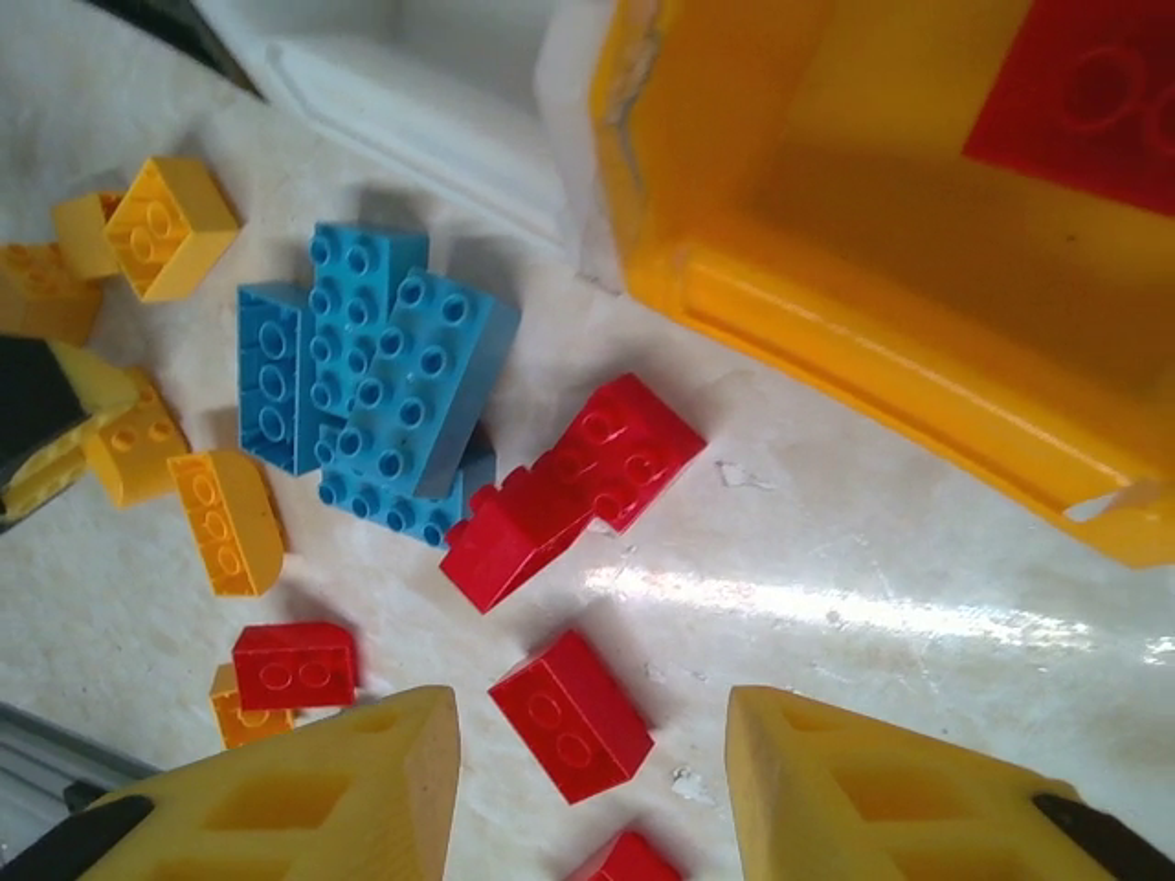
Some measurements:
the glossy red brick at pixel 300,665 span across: 5.0cm
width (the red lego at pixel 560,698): 4.9cm
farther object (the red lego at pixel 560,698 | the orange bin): the red lego
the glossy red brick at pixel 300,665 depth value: 30.6cm
